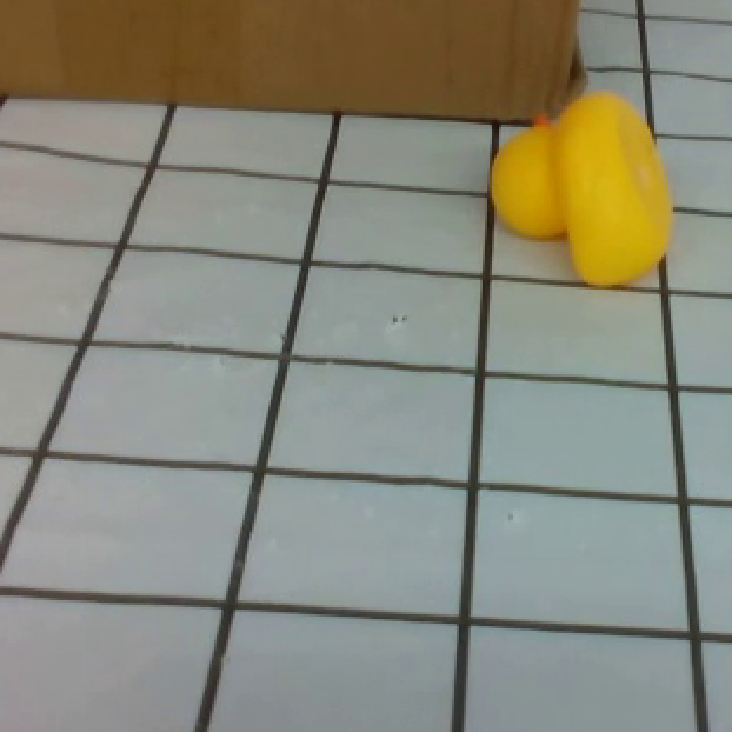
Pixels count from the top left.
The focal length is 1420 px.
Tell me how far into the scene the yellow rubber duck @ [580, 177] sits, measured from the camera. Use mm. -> Around 366mm
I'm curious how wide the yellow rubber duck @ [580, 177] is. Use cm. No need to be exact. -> Around 4cm
